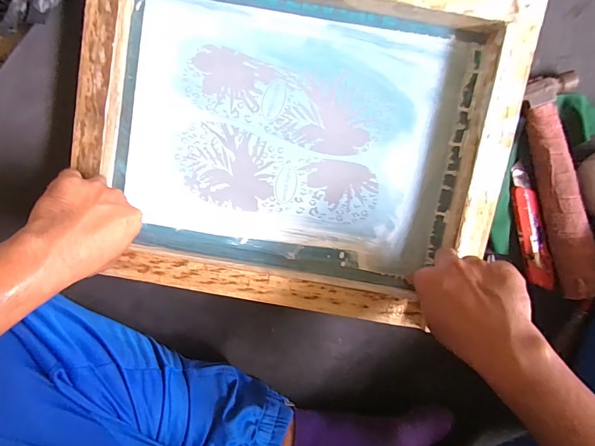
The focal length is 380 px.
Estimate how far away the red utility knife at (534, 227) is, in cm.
46.5
